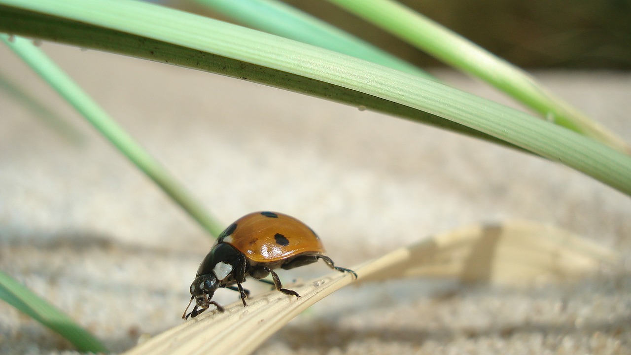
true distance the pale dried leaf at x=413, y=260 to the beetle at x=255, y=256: 8 millimeters.
